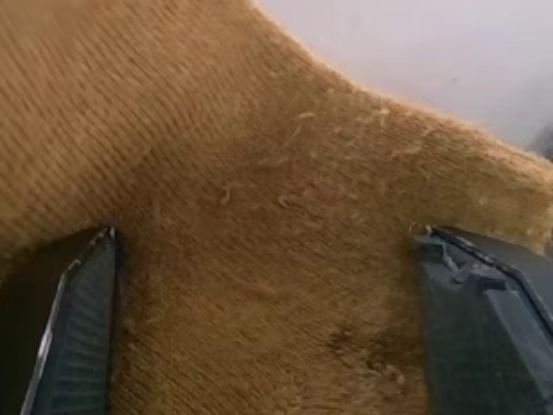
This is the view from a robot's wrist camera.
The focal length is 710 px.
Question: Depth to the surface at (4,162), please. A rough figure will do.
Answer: about 8 centimeters

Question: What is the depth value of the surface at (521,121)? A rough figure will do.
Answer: about 14 centimeters

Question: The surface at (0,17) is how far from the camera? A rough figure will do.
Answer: about 8 centimeters

